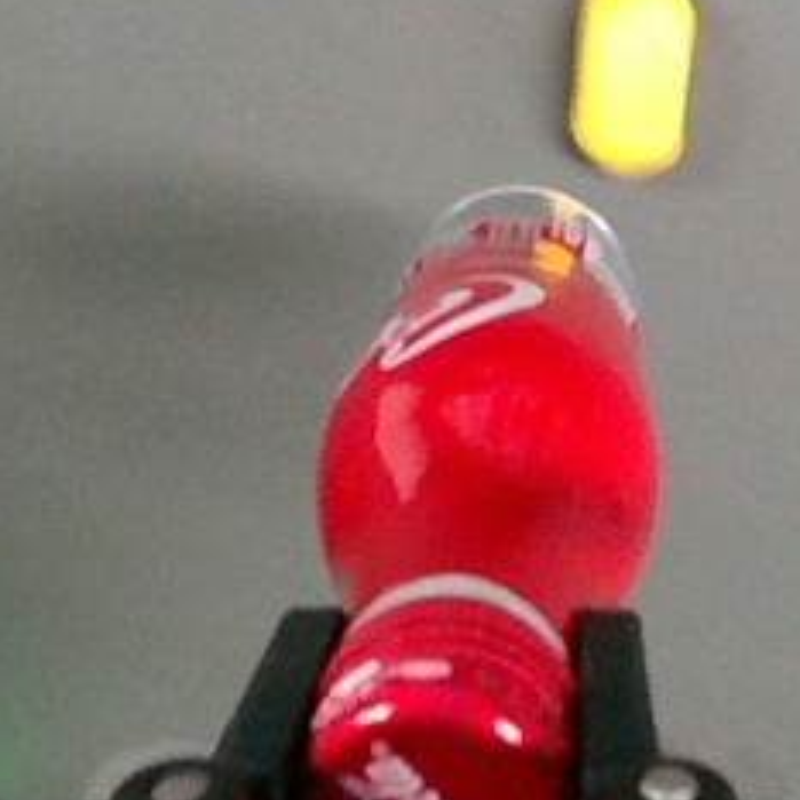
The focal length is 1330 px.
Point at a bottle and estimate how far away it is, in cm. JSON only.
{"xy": [478, 434], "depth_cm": 16.9}
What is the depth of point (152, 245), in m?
0.575
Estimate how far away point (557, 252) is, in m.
0.219
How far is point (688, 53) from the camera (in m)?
0.514
